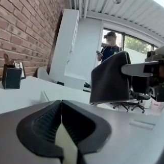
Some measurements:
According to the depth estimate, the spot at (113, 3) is 5ft from the camera.
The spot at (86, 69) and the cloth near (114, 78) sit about 8ft from each other.
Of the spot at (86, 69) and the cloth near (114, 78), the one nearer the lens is the cloth near (114, 78).
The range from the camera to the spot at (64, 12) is 3ft.
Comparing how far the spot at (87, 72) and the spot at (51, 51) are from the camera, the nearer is the spot at (51, 51).
